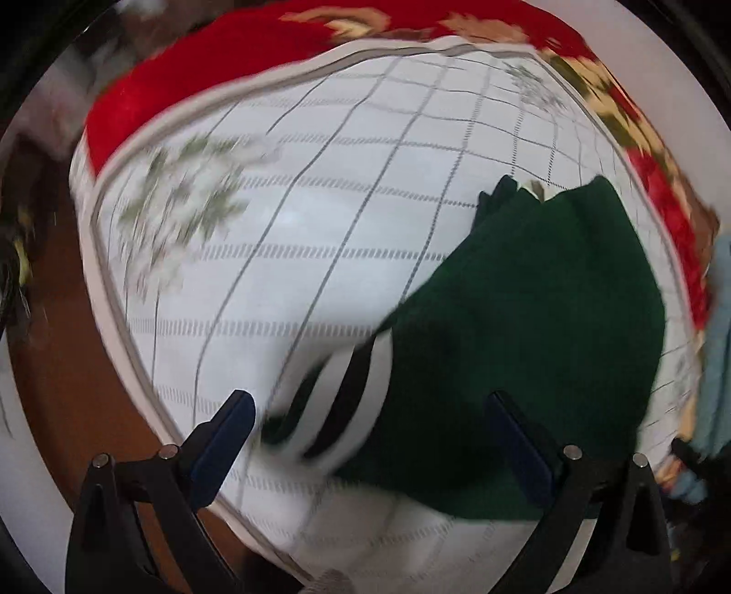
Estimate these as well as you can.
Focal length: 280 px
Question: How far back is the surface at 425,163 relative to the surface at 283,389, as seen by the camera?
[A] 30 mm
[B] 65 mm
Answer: A

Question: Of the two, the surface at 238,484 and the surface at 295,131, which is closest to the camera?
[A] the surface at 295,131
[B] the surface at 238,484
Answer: B

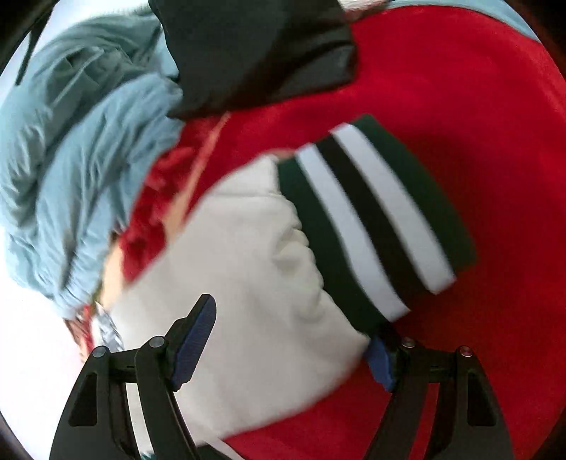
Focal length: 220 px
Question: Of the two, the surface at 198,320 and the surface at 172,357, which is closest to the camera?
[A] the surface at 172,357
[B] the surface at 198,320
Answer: A

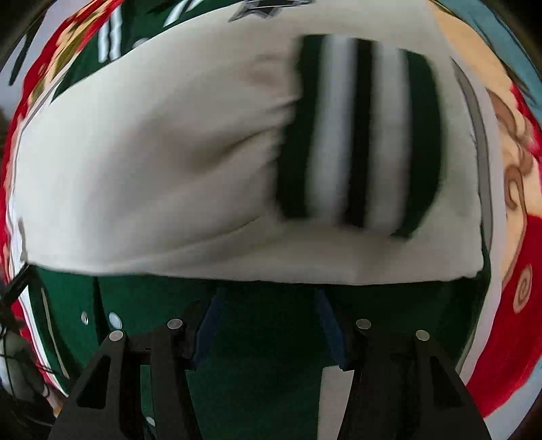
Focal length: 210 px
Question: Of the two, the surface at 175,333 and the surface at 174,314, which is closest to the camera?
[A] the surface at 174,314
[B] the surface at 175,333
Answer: B

